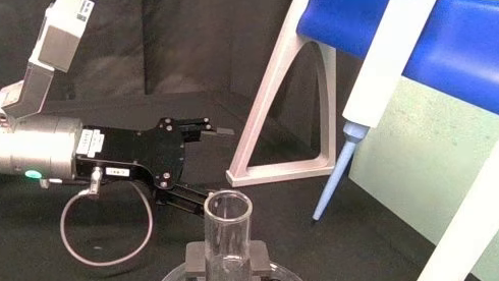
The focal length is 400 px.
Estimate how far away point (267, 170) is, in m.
0.557
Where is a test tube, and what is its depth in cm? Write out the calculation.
Position in the image: (227, 207)
Edges: (206, 263), (250, 263)
Size in pixels = 250 - 206 = 44 px
Physical size ≈ 1.5 cm
Distance from the camera = focal length × physical size / size in pixels = 400 × 1.5 / 44 = 13.6 cm
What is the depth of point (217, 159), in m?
0.594
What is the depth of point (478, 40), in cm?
27.2
